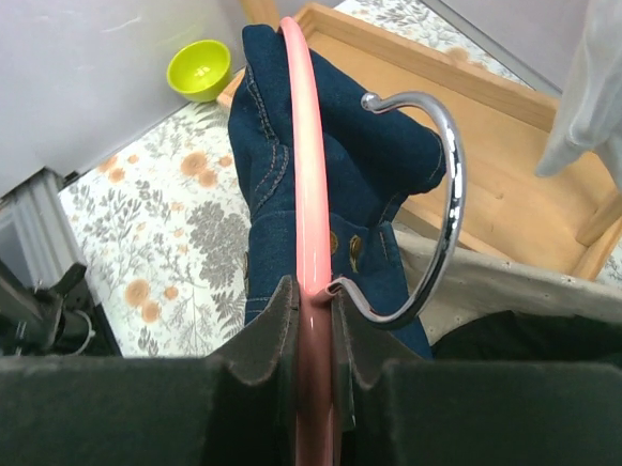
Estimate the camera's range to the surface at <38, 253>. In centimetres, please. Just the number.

70

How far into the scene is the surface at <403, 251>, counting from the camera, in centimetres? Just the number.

38

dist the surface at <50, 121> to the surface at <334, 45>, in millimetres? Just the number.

486

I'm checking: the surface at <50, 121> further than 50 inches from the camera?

No.

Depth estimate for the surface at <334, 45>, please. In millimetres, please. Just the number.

711

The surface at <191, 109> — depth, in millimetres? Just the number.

737

